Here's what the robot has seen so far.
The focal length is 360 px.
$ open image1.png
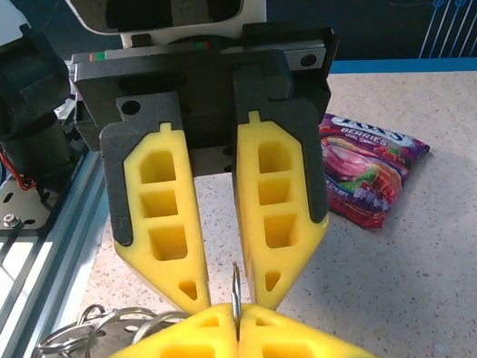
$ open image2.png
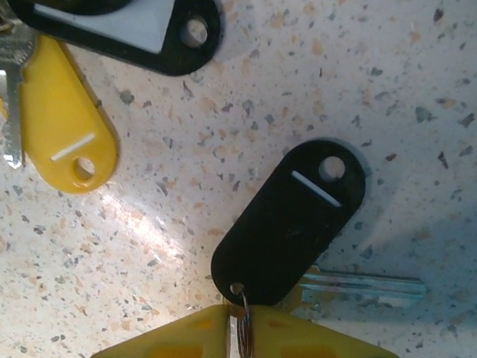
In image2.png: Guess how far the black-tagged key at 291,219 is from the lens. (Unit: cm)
8.8 centimeters.
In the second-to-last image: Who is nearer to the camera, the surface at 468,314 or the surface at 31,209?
The surface at 468,314.
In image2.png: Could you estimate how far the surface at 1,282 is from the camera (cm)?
10.4 centimeters.
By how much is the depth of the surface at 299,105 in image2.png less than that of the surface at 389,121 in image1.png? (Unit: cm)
40.5 centimeters.
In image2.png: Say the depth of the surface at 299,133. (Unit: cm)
8.6 centimeters.
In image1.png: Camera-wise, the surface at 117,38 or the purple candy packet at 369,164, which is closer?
The purple candy packet at 369,164.
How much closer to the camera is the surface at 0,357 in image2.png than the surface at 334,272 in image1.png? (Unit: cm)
19.9 centimeters.
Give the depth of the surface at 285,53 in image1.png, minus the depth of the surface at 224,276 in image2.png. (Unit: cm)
4.1 centimeters.
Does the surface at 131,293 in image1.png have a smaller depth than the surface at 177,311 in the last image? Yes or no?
No.
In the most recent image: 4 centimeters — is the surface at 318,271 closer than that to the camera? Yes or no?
No.
